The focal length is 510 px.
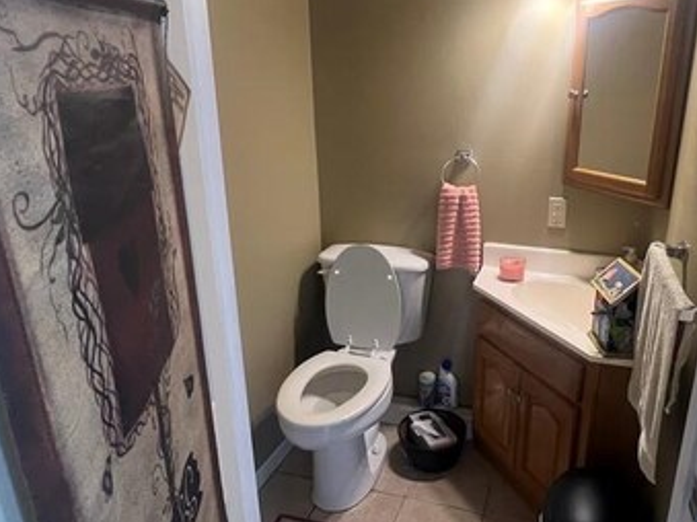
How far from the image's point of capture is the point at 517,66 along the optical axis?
5.87ft

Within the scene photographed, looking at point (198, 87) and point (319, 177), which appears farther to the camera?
point (319, 177)

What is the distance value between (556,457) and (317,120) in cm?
159

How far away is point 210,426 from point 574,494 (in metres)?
0.96

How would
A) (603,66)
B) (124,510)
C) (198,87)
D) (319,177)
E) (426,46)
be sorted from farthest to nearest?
(319,177)
(426,46)
(603,66)
(198,87)
(124,510)

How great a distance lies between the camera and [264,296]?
2.02 meters

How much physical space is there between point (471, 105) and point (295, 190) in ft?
2.56

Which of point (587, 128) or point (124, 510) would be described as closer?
point (124, 510)

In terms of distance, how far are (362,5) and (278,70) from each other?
43 cm

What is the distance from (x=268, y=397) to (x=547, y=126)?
1.51 m

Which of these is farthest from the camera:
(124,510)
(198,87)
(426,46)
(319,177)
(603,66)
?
(319,177)

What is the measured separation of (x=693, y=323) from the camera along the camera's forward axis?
0.89 m

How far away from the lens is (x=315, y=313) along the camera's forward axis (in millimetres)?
2381

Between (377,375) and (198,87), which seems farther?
(377,375)

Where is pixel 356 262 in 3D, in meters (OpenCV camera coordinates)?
(0.06, 0.00, 2.11)

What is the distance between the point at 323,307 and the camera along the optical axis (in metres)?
2.39

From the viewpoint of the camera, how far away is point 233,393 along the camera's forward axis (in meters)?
1.07

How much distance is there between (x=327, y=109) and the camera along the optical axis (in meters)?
2.17

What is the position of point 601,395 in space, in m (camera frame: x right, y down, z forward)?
(0.76, 0.40, 1.41)

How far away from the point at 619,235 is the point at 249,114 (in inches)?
55.7

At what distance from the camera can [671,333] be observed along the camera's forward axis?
3.08ft

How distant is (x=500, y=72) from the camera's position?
1.82 m

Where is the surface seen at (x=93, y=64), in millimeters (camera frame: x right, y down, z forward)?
(-238, -195, 554)
